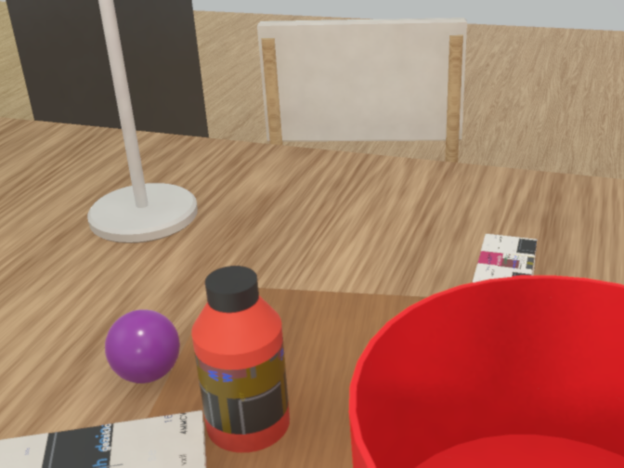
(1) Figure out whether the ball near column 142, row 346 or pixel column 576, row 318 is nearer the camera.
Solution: pixel column 576, row 318
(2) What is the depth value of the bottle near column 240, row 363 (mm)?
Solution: approximately 451 mm
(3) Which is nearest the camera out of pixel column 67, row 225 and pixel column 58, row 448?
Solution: pixel column 58, row 448
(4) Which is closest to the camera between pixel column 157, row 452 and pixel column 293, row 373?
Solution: pixel column 157, row 452
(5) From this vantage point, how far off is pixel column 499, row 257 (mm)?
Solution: approximately 593 mm
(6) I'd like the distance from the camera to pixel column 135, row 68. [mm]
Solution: approximately 2370 mm
